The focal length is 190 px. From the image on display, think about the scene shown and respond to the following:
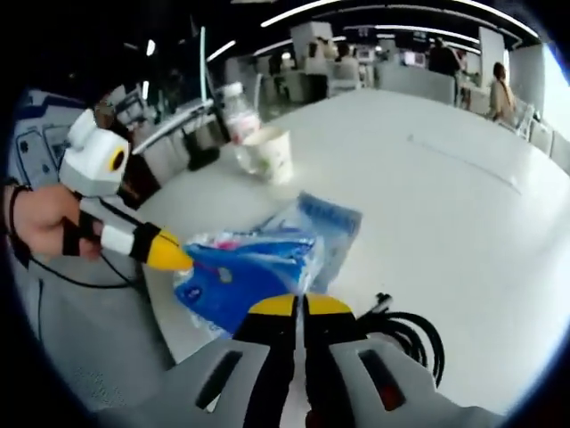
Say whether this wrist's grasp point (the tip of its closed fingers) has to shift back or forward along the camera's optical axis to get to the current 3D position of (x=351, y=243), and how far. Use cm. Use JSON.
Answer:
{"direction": "forward", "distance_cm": 6.2}

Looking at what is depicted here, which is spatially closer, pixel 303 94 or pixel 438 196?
pixel 438 196

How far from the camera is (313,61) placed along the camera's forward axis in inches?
92.09

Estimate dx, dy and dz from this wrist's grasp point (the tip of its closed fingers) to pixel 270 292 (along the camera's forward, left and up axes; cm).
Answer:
(0.8, 3.0, -1.0)

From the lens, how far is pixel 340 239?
0.198 metres

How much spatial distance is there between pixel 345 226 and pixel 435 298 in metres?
0.131

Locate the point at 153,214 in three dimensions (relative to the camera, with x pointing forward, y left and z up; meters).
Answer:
(0.349, 0.325, -0.013)

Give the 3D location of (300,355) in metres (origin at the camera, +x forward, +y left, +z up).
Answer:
(0.130, -0.006, -0.130)

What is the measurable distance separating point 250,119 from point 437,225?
33.3cm

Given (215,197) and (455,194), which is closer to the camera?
(455,194)

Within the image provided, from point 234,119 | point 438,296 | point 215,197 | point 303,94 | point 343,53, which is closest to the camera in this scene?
point 438,296

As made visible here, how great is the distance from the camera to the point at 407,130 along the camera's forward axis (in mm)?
395

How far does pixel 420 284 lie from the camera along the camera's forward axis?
5.91 inches

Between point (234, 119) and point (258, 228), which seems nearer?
point (258, 228)

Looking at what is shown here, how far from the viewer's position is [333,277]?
0.576 feet

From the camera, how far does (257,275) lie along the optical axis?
0.141 metres

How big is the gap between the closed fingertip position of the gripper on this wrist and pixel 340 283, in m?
0.063

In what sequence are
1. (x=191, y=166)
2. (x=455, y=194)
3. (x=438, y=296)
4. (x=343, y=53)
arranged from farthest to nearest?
1. (x=343, y=53)
2. (x=191, y=166)
3. (x=455, y=194)
4. (x=438, y=296)

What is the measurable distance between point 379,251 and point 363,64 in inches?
145.09

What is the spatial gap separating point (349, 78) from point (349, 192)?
272.1 cm

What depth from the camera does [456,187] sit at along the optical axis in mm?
227

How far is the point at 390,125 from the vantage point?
42.7cm

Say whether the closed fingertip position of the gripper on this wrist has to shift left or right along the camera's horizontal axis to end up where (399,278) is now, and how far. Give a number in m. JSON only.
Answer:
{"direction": "right", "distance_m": 0.096}

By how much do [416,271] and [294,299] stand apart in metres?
0.145

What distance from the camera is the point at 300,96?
3454 millimetres

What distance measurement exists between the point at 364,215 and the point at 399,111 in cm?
50.5

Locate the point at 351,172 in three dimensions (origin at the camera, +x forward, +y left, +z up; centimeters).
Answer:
(30.5, -9.6, 6.1)
